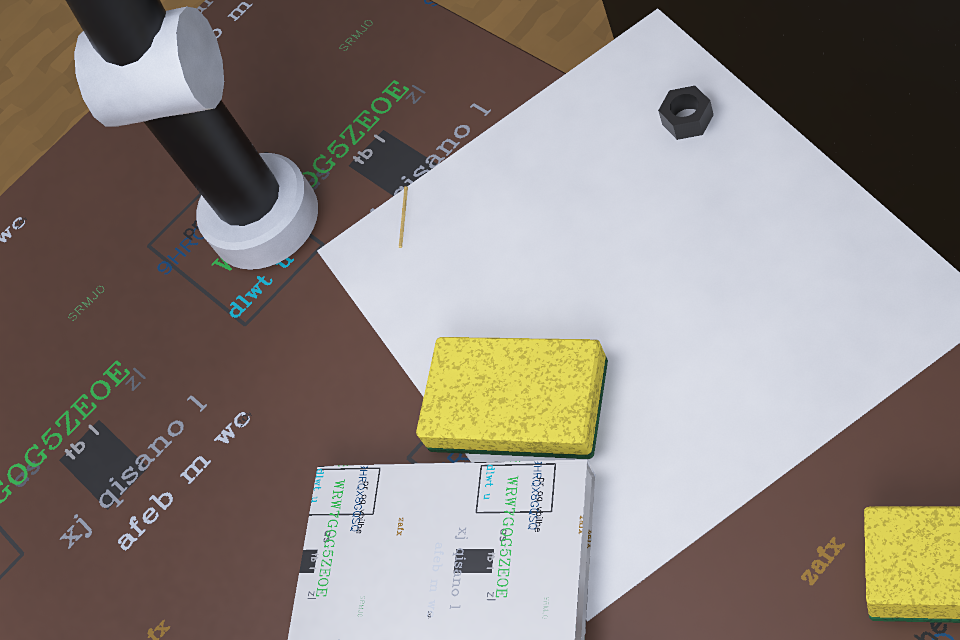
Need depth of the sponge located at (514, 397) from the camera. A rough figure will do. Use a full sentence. The sponge located at (514, 397) appears at a camera distance of 874 mm.
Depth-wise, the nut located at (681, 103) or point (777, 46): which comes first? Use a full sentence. The nut located at (681, 103) and point (777, 46) differ in depth, and the closer of them is the nut located at (681, 103).
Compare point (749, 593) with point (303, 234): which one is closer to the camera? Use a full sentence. In the depth comparison of point (749, 593) and point (303, 234), the closer one is point (749, 593).
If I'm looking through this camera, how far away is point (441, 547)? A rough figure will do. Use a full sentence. Along the camera's viewing axis, point (441, 547) is 839 mm out.
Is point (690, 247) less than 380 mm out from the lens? No
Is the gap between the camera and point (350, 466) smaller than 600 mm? No
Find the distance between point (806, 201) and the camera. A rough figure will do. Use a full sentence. The estimated depth of point (806, 201) from the camera is 916 mm.
